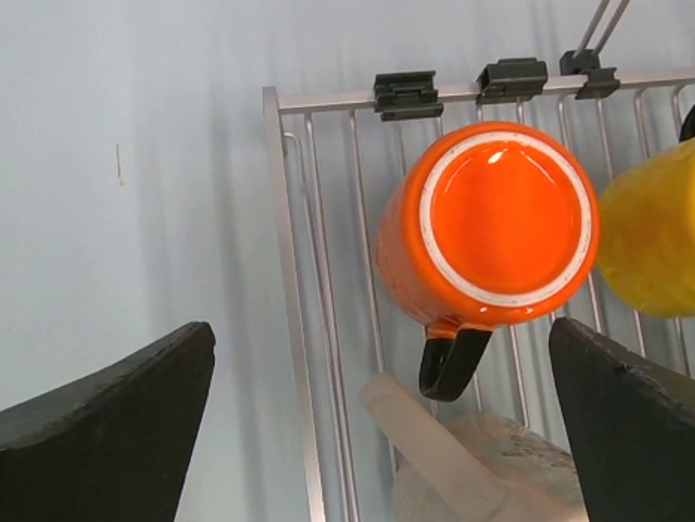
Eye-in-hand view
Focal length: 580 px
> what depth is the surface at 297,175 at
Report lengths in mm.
approximately 353mm
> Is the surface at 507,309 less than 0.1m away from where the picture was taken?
no
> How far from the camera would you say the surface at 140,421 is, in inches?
approximately 4.3in
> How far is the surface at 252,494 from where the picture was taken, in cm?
approximately 32.8cm
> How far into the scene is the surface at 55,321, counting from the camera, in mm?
approximately 338mm
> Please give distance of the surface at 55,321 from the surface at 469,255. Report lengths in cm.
approximately 24.3cm
